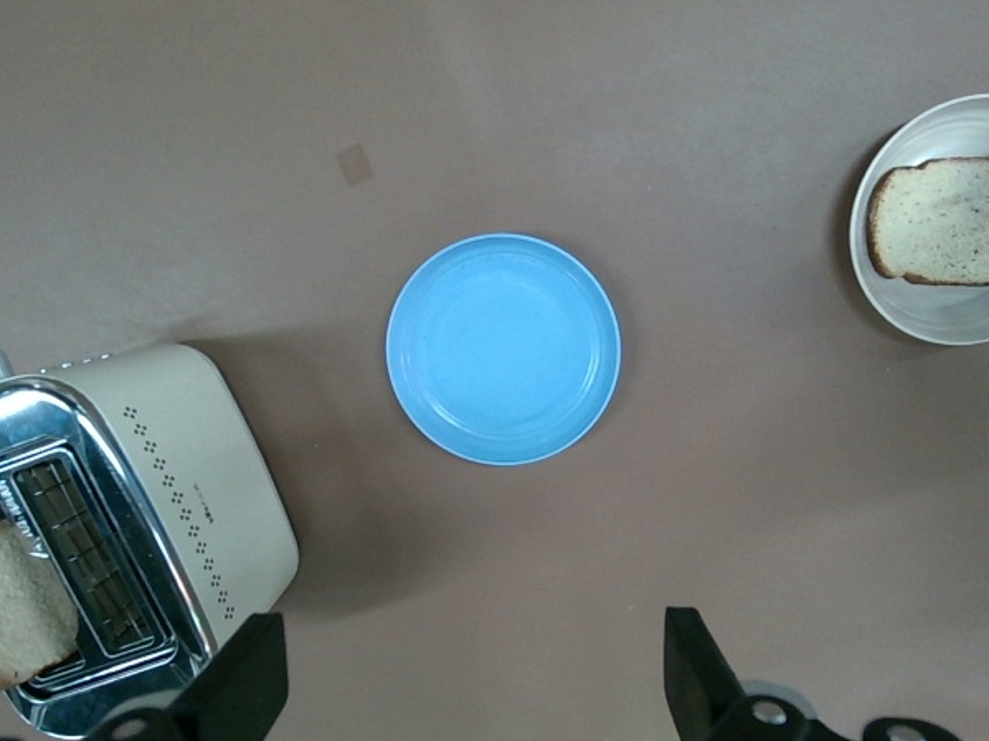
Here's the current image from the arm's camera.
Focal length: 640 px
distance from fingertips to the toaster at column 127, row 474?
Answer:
About 13.5 inches
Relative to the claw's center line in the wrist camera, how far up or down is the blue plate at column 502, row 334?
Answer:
Up: 2.7 inches
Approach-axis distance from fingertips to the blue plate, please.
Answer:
About 15.7 inches
